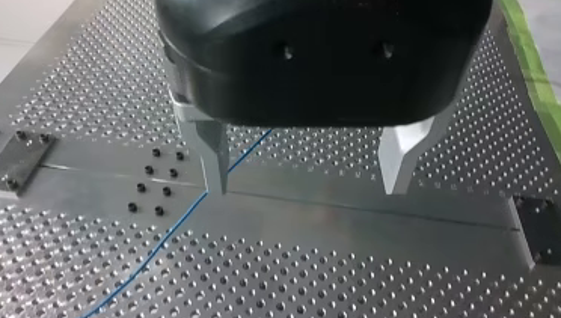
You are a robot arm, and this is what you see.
what is distance of the point at (504, 41) to the camera
I need it in cm.
Answer: 85 cm
camera to the point at (245, 287) distance pls
I need it in cm.
Answer: 46 cm
Would the point at (549, 246) be more than 80 cm from the camera in this shot?
Answer: no
I'd like to know which is nearer the camera: the point at (64, 3) or the point at (324, 190).
Answer: the point at (324, 190)
How far from the camera would you say the point at (21, 193) is? I need it in cm.
Answer: 51 cm
What distance is the point at (38, 5) from the camera at? I need it in cm.
Answer: 172 cm
Any idea how far the point at (324, 190) is from the point at (21, 193)? I need it in cm.
Answer: 35 cm
